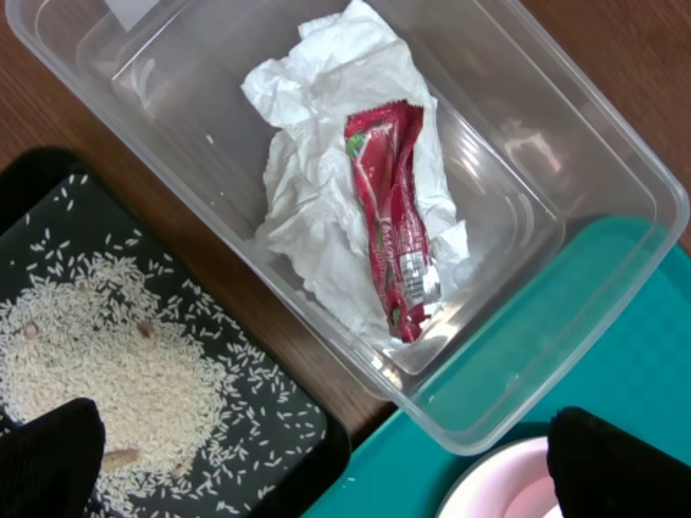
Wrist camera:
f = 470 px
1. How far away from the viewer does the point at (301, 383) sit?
32.4 cm.
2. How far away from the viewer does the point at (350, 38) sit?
30.4 cm.
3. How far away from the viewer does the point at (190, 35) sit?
30.9 cm.
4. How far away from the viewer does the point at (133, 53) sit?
30.2 cm.
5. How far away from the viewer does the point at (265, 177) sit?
30.2 cm.
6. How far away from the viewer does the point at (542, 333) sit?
33.1 cm.
